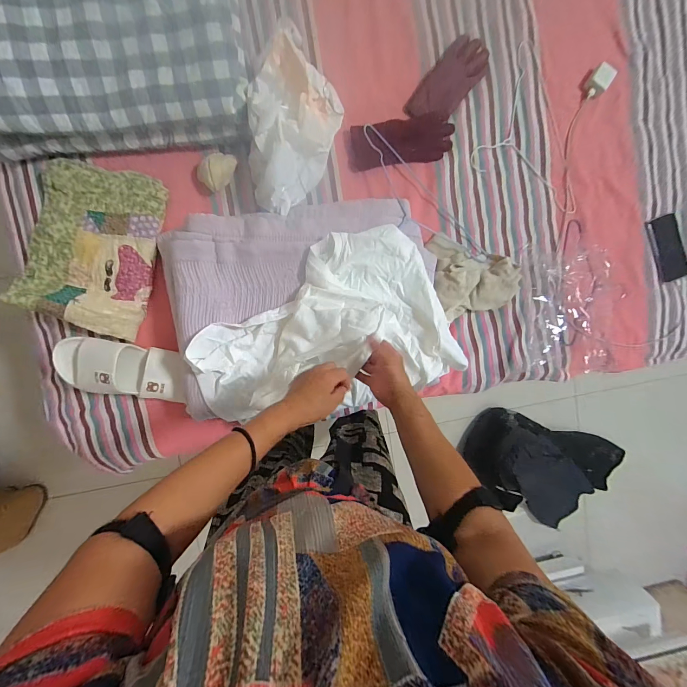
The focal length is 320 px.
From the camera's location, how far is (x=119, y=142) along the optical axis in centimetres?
62.2

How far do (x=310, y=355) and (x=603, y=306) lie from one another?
719 mm

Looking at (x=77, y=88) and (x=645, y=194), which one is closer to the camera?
(x=77, y=88)

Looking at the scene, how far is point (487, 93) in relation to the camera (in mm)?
747

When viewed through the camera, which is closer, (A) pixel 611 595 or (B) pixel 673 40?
(B) pixel 673 40

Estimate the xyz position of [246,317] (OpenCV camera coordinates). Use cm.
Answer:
(-19.0, -5.2, 62.3)

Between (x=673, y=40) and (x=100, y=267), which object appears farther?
(x=673, y=40)

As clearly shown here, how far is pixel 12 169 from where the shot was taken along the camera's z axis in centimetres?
64.9

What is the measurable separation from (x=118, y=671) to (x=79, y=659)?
2.9 centimetres

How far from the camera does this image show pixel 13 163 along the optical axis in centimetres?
62.8

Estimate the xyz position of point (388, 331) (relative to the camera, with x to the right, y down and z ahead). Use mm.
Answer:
(85, -23, 606)

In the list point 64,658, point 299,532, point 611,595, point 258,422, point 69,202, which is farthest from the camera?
point 611,595

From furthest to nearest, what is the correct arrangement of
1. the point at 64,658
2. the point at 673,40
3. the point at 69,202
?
the point at 673,40, the point at 69,202, the point at 64,658

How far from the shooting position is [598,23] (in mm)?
786

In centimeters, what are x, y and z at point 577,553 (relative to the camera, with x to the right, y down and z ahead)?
(105.6, 94.9, 143.3)

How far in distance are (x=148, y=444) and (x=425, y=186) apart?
856mm

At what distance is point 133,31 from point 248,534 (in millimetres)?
787

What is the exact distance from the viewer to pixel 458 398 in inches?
53.24

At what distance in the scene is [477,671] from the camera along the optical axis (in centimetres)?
15.9

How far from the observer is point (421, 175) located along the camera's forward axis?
734 millimetres

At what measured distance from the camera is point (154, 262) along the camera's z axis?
0.659 meters

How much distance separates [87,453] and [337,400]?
2.066ft

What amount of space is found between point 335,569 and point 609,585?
165.6 cm
